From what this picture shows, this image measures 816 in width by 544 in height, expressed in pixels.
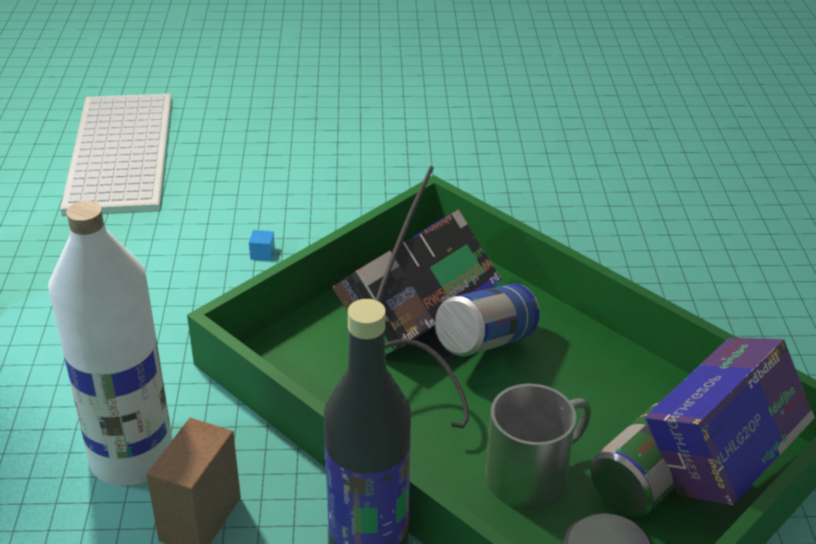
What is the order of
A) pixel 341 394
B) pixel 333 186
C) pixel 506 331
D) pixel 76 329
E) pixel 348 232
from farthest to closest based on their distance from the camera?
pixel 333 186
pixel 348 232
pixel 506 331
pixel 76 329
pixel 341 394

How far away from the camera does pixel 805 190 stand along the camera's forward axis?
160.1 cm

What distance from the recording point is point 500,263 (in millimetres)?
1446

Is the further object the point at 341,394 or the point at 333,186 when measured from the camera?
the point at 333,186

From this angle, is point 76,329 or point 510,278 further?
point 510,278

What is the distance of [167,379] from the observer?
1279mm

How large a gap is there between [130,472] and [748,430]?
0.609m

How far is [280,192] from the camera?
1577 mm

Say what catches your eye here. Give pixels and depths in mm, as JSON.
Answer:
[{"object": "block", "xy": [262, 245], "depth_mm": 1440}]

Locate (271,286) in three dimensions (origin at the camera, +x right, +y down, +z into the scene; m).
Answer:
(-0.159, 0.017, 1.319)

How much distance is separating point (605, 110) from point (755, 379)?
2.537ft

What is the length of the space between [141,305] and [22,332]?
1.186ft

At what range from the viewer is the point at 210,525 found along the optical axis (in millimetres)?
1088

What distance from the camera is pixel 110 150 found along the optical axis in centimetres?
162.4

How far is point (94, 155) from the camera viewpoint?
1614 mm

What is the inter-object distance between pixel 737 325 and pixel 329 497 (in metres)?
0.596

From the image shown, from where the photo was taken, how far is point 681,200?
157.8 cm

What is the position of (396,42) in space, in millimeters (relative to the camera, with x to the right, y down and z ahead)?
(-20, -394, 1942)
